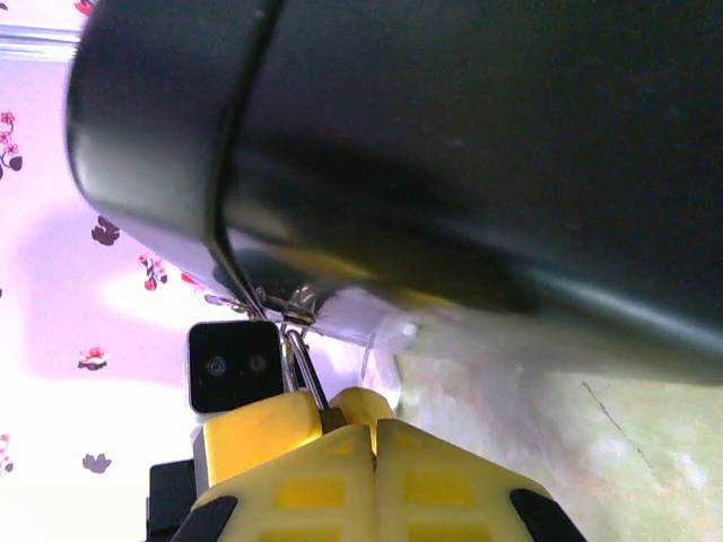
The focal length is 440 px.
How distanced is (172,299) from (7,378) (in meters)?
0.263

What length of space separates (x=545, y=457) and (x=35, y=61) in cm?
91.3

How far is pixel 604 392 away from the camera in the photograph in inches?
6.28

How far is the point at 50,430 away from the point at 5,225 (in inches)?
12.97

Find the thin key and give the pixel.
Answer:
[303, 367]

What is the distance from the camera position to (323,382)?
753 millimetres

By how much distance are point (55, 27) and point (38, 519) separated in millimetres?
759

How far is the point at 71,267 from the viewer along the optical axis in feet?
2.296

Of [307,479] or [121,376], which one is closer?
[307,479]

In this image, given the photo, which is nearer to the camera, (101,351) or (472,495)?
(472,495)

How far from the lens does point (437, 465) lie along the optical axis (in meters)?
0.072

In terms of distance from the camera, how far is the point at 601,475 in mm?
162

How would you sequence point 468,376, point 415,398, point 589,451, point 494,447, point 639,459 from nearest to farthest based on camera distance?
point 639,459
point 589,451
point 494,447
point 468,376
point 415,398

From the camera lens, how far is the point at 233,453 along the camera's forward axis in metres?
0.114

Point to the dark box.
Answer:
(475, 136)

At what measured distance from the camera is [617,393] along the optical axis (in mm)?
154

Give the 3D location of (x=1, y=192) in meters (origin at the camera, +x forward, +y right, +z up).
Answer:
(0.690, -0.576, 0.126)

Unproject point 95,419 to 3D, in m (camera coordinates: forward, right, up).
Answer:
(0.680, -0.421, -0.231)

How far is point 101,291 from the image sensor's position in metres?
0.704
